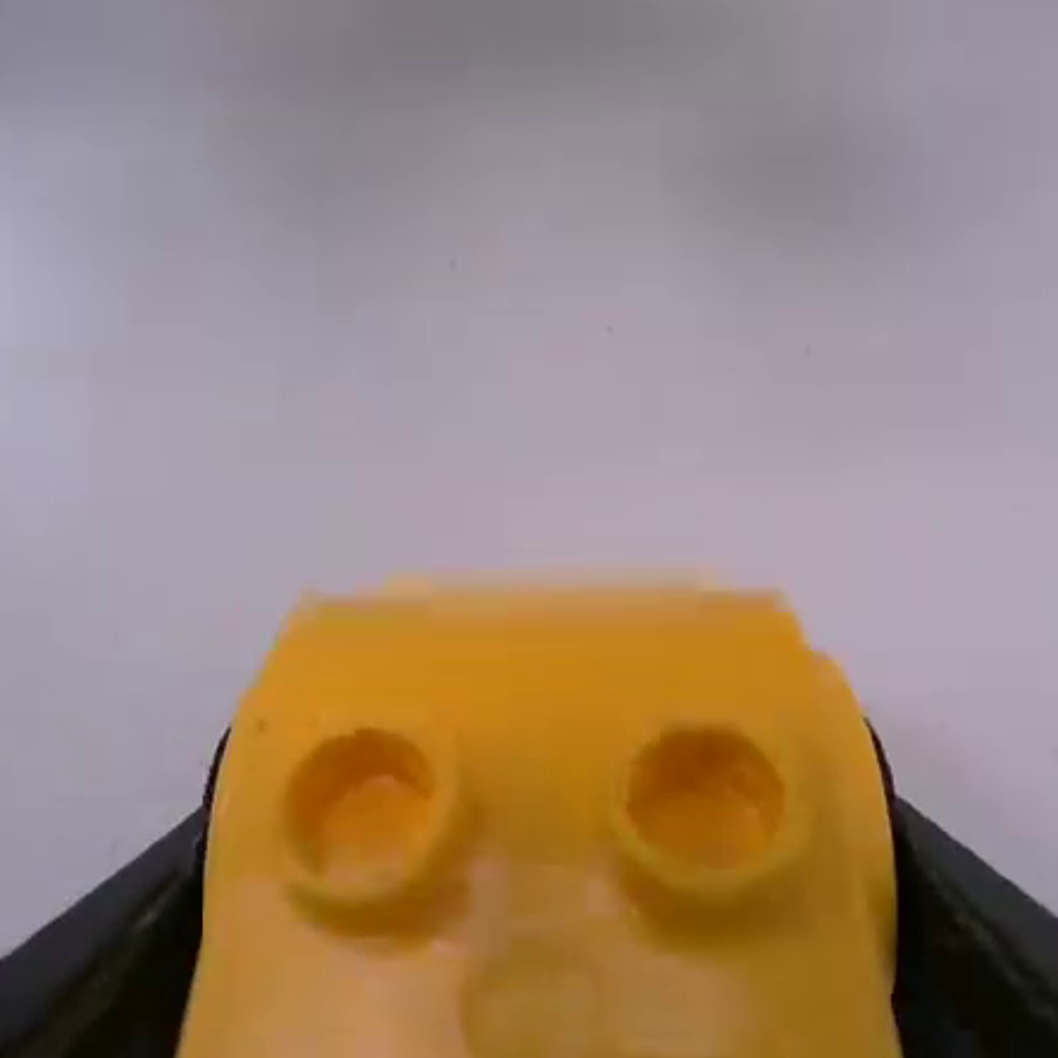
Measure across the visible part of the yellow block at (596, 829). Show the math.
True size ≈ 5.7 cm
Edge pixels: (210, 829), (887, 829)
Size in pixels = 887 - 210 = 677 px
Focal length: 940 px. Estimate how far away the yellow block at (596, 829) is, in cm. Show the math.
Depth = focal length · true size / size in pixels = 940 · 5.7 / 677 = 7.9 cm
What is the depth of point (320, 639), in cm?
8.6
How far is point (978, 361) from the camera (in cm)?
15.5
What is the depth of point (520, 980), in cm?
6.8
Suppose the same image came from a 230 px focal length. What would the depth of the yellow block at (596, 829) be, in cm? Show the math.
Depth = focal length · true size / size in pixels = 230 · 5.7 / 677 = 1.9 cm
